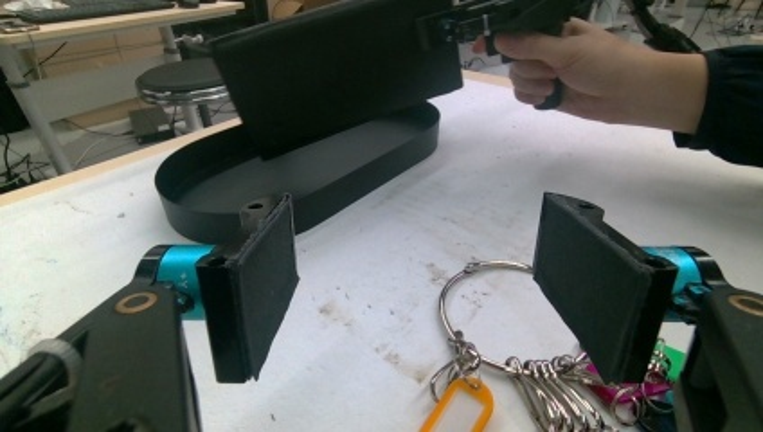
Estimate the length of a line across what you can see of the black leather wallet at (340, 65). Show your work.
True size ≈ 15.5 cm
Edges: (232, 101), (417, 40)
Apparent size = √((417 − 232)² + (101 − 40)²) = 195 px
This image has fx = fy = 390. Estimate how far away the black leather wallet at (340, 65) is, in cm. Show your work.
Distance from the camera = focal length × true size / apparent size = 390 × 15.5 / 195 = 31.0 cm
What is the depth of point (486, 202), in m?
0.329
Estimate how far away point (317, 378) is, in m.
0.197
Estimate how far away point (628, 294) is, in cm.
7.3
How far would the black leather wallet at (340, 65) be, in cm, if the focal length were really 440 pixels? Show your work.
Distance from the camera = focal length × true size / apparent size = 440 × 15.5 / 195 = 35.0 cm
